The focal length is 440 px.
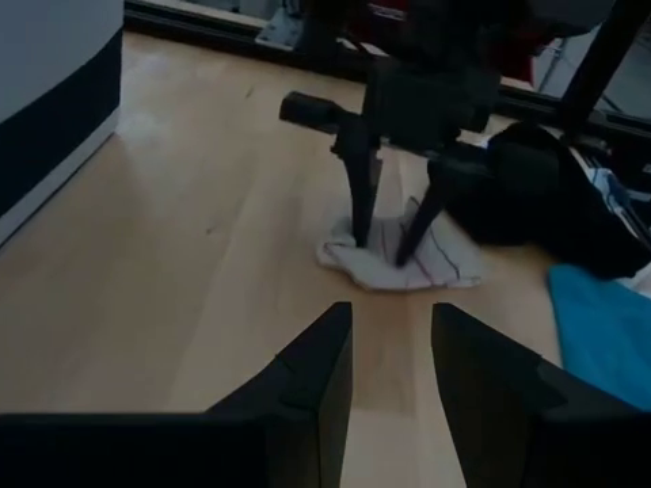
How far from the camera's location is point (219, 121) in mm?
436

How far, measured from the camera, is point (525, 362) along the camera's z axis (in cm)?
7.1

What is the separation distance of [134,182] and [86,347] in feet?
0.497

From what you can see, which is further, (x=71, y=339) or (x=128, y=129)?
(x=128, y=129)

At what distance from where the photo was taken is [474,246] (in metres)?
0.353

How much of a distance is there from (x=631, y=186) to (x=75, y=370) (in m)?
0.718

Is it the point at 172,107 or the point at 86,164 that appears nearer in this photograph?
the point at 86,164

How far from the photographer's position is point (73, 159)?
0.333 metres

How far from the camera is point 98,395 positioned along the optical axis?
0.215 meters

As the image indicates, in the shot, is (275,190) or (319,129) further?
(275,190)

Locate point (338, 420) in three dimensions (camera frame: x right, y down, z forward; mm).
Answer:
(2, 31, 76)

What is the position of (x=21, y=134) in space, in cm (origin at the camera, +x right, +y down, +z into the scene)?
(-16.9, -6.1, 25.5)

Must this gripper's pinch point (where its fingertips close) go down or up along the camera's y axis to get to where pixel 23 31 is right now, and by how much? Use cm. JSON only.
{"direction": "up", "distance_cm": 12.4}

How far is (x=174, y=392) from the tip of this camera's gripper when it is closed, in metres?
0.155

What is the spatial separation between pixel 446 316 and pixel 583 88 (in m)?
0.604

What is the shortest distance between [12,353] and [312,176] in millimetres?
246

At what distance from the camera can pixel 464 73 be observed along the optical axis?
0.258 meters

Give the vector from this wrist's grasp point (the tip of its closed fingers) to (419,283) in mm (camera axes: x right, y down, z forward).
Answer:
(49, 8, 199)

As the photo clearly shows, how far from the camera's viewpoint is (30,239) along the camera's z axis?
0.283m

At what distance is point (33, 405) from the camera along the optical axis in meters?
0.206

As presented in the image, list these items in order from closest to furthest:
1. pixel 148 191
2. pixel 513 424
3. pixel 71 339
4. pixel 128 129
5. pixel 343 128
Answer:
pixel 513 424, pixel 71 339, pixel 343 128, pixel 148 191, pixel 128 129

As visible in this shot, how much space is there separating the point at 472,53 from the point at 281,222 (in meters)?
0.174

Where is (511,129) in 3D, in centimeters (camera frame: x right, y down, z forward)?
(17.6, -10.8, 40.3)

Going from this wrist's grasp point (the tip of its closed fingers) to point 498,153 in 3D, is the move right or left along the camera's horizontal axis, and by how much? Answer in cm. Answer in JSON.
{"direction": "right", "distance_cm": 9.2}

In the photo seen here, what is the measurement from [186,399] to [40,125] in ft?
0.605

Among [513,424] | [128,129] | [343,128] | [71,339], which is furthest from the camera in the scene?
[128,129]

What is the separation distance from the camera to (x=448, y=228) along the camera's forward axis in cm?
36.4
